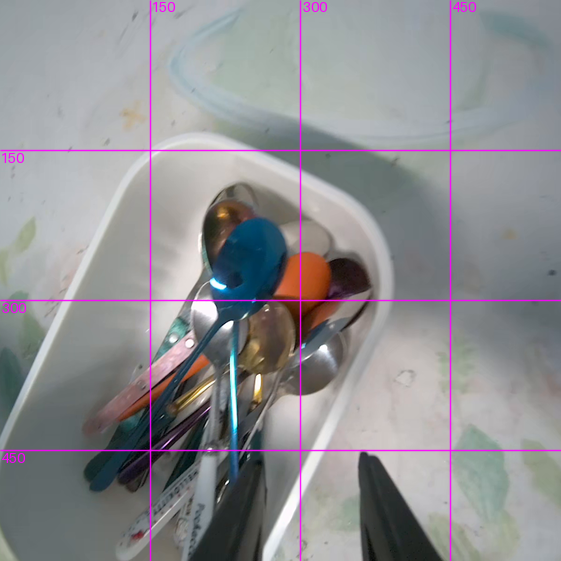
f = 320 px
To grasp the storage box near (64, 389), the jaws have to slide left.
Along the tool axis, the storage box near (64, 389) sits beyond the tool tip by 88 millimeters.
